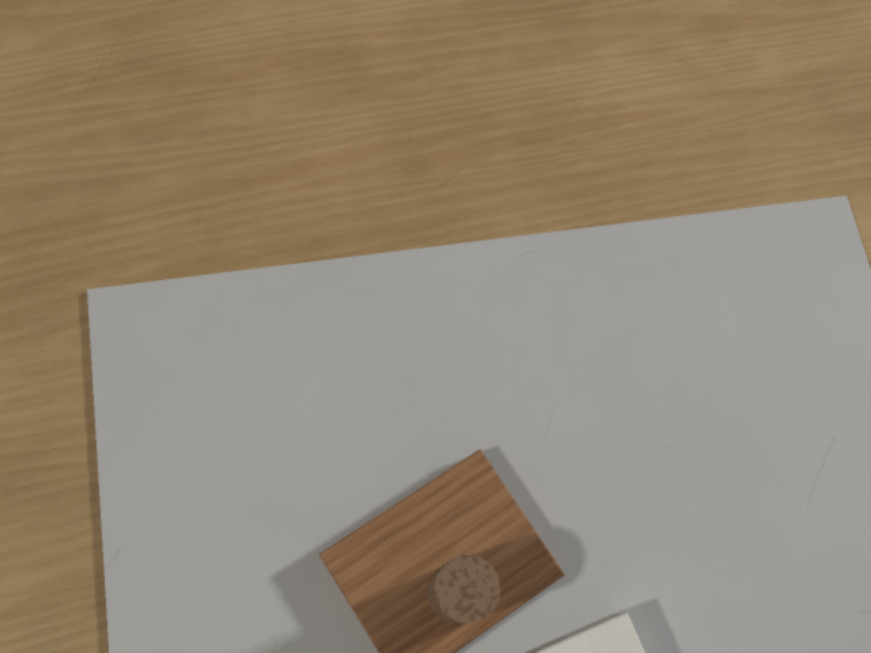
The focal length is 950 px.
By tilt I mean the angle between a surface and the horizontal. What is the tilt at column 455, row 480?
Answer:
~0°
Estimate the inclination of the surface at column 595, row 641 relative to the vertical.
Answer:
~90°
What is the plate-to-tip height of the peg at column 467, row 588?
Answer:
~0.029 m
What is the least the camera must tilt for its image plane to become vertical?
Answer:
~71°
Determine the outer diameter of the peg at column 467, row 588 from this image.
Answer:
~0.018 m
